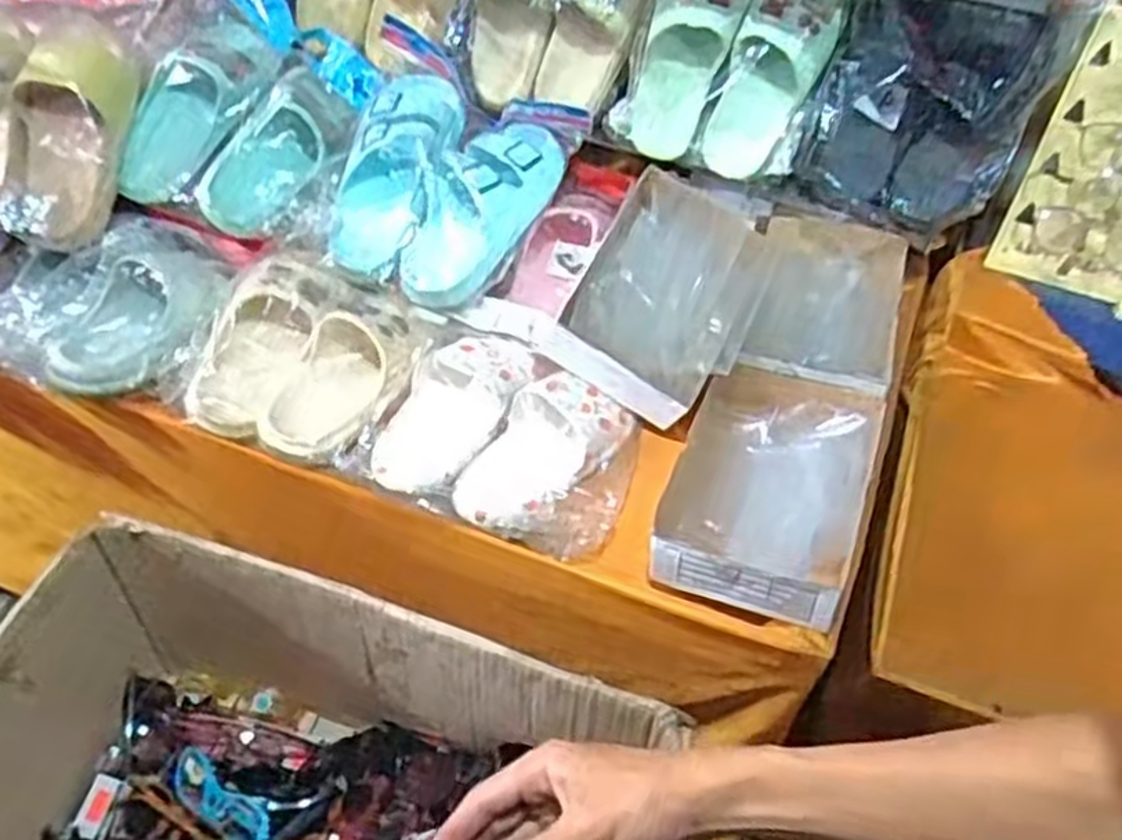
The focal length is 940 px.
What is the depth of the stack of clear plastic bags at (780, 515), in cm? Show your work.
Edges: (794, 376), (737, 608)
Physical span ≈ 21.7 cm
Span in pixels = √((794 - 737)² + (608 - 376)²) = 239 px
Depth = focal length · physical span / span in pixels = 940 · 21.7 / 239 = 85.3 cm
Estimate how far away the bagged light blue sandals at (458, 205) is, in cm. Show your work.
Edges: (526, 103), (428, 308)
Physical span ≈ 24.9 cm
Span in pixels = √((526 - 428)² + (308 - 103)²) = 227 px
Depth = focal length · physical span / span in pixels = 940 · 24.9 / 227 = 103.1 cm
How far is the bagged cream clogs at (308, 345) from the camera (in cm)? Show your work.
Edges: (215, 317), (390, 405)
Physical span ≈ 19.2 cm
Span in pixels = √((390 - 215)² + (405 - 317)²) = 196 px
Depth = focal length · physical span / span in pixels = 940 · 19.2 / 196 = 92.1 cm
